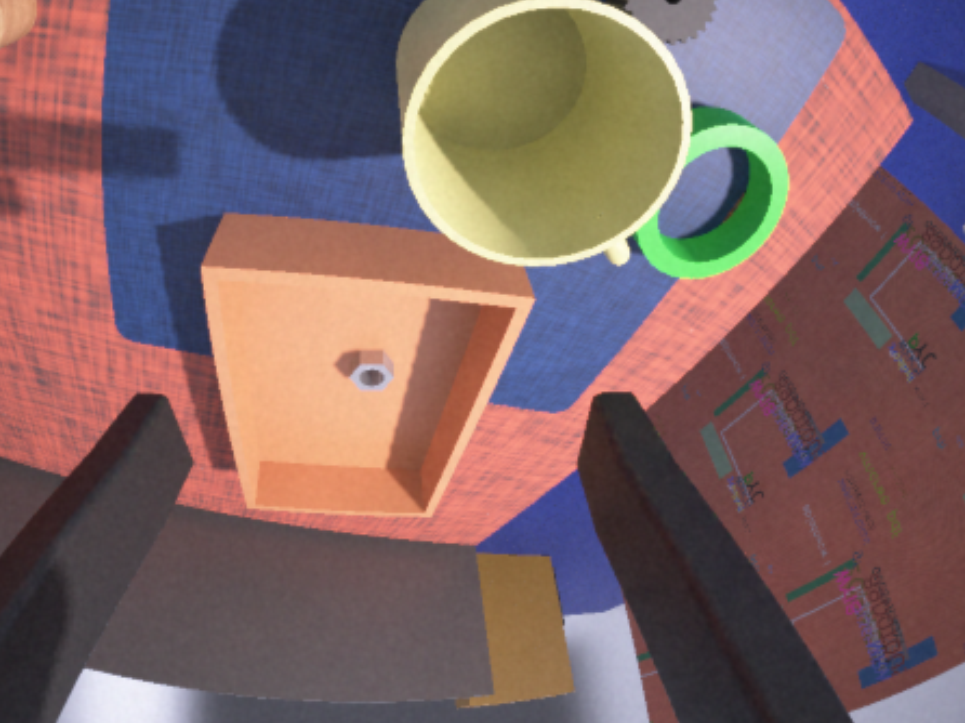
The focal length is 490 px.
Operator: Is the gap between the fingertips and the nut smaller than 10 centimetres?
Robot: Nope.
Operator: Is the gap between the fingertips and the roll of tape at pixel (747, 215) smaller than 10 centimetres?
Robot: Nope.
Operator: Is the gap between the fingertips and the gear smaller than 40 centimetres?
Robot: Yep.
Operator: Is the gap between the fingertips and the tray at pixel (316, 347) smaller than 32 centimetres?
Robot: Yep.
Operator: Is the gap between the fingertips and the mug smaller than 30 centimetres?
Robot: Yep.
